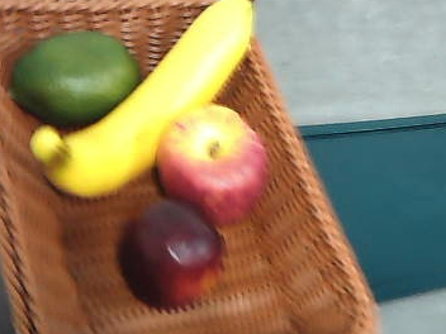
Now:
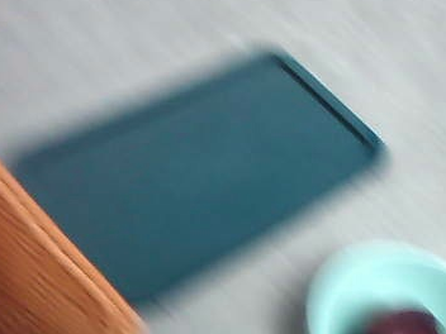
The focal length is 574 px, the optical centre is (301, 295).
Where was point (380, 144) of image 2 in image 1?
out of view
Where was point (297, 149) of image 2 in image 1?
out of view
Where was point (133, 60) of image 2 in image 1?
[393, 79]
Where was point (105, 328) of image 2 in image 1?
[341, 296]
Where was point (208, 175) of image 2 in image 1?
[429, 199]
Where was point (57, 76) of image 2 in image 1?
[330, 72]
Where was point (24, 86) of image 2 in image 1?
[303, 71]
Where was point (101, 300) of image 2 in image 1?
[347, 272]
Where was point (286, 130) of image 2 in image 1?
out of view
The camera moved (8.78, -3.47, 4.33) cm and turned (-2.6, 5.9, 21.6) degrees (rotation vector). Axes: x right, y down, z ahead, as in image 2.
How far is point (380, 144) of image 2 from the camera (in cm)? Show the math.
Same point in image 1: out of view, so can't triangulate
Depth ~ 49.6 cm
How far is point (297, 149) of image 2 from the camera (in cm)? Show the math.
Same point in image 1: out of view, so can't triangulate
Depth ~ 47.5 cm
